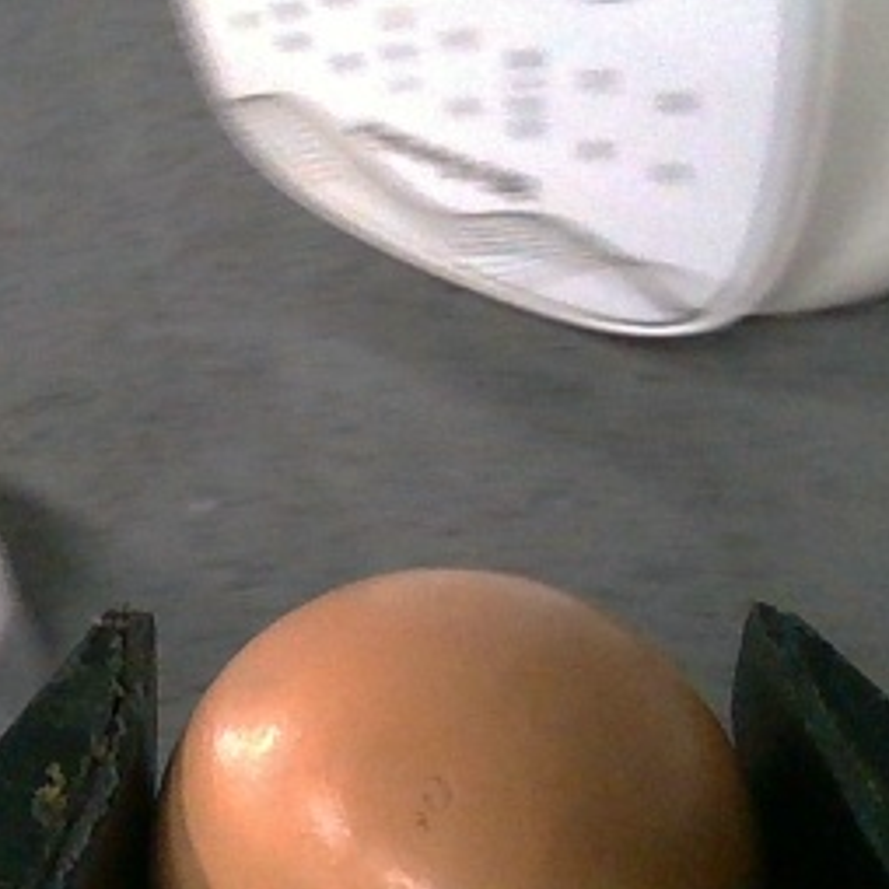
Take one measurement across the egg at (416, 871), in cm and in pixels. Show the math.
Physical size ≈ 3.7 cm
Edges: (155, 871), (757, 871)
Size in pixels = 757 - 155 = 602 px
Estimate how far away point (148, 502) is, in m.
0.313
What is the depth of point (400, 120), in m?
0.287
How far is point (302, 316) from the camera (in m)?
0.344
